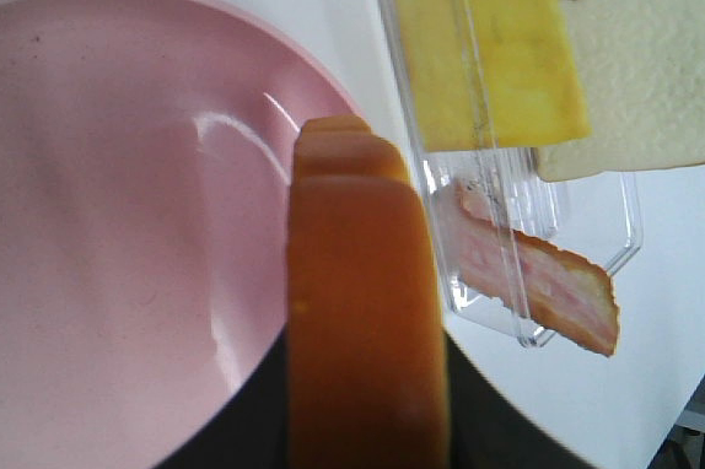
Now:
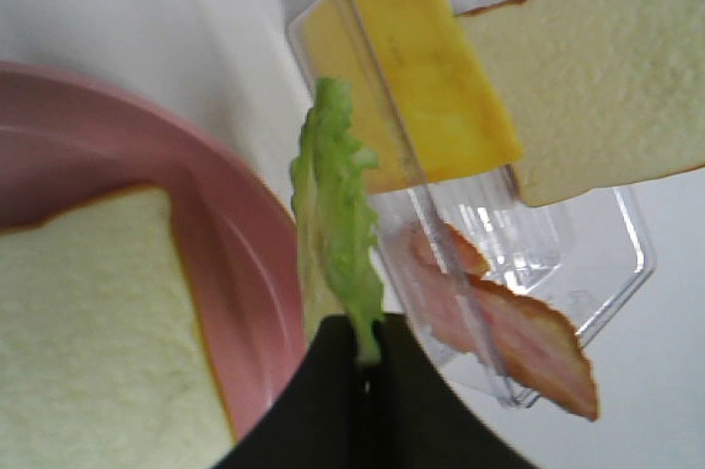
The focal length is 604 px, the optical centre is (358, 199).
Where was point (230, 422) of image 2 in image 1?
hidden
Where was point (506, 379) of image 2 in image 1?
[528, 322]
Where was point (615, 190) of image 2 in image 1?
[621, 175]
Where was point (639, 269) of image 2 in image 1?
[628, 245]
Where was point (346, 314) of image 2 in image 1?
moved
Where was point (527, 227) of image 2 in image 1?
[539, 199]
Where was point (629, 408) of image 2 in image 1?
[589, 363]
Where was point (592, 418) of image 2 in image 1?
[608, 354]
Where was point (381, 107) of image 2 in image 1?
[466, 76]
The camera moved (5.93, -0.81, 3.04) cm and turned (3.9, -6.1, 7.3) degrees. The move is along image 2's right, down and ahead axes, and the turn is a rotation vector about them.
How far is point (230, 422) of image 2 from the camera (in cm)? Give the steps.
Match in image 1: hidden, so can't triangulate
Depth: about 20.3 cm
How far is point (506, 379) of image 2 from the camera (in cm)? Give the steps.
Match in image 1: (528, 322)
Lens distortion: small
Without the rotation = (528, 322) rotated by (-3.9, 6.1, -7.3) degrees = (621, 343)
Parallax in x = 621 - 506 = 115 px
Pixels from centre = 621 - 358 = 263 px
Depth = (focal length * move right - pixels from centre * move ahead) / parallax = (604 * 5.93 - 263 * 3.04) / 115 = (3581.72 - 799.52) / 115 = 2782.2 / 115 = 24.2 cm
